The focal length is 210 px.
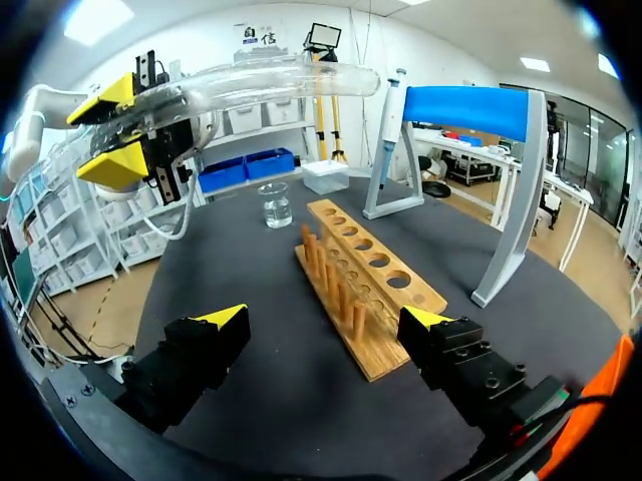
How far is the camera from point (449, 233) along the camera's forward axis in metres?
0.359

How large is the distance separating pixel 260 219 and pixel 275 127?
4.546 ft

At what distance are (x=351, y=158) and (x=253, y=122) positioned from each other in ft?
4.639

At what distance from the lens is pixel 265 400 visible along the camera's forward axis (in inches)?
6.01

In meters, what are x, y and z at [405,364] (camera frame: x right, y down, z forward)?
(0.082, 0.132, 0.174)

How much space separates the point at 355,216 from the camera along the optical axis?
0.455 m

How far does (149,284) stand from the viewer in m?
1.391

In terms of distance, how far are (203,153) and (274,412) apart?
7.889 feet

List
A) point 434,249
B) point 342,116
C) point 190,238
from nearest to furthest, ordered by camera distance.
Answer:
point 434,249 → point 190,238 → point 342,116

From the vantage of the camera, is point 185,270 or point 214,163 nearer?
point 185,270

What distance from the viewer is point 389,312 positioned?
220 millimetres

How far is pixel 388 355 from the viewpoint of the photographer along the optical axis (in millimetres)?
174

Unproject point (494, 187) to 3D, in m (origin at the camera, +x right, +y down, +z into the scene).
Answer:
(2.729, -0.748, 2.558)

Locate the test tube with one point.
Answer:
(255, 83)

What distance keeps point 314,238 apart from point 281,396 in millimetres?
187

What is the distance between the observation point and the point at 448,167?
2.788m

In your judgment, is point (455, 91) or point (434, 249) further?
point (434, 249)

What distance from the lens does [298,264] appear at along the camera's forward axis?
0.337 m
